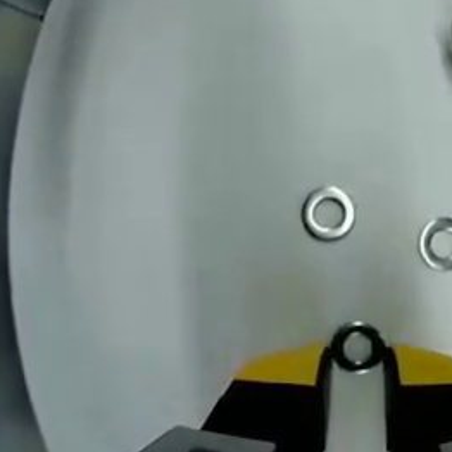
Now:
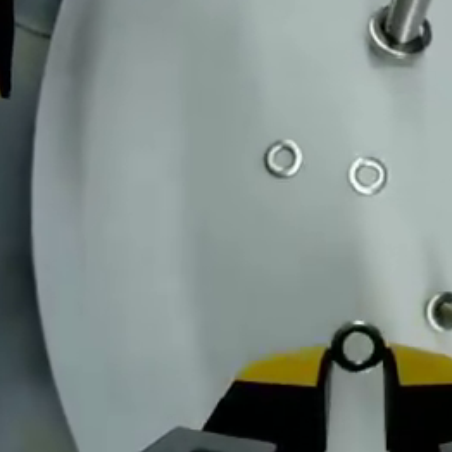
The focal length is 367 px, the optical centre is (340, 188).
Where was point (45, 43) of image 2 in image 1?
[38, 28]
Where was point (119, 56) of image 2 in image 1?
[117, 48]
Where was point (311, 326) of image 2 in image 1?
[353, 429]
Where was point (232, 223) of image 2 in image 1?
[254, 294]
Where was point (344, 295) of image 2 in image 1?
hidden
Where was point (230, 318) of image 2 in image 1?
hidden
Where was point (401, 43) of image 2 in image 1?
out of view
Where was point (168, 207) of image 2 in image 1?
[168, 263]
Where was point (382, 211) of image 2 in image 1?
out of view
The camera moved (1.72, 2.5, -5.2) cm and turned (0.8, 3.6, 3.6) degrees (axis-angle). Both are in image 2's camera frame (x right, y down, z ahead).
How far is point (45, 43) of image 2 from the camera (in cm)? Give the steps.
Match in image 1: (38, 28)
Lens distortion: too large to triangulate
Depth by eye ≈ 21.2 cm
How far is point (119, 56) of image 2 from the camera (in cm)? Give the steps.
Match in image 1: (117, 48)
Lens distortion: too large to triangulate
Depth by eye ≈ 19.7 cm
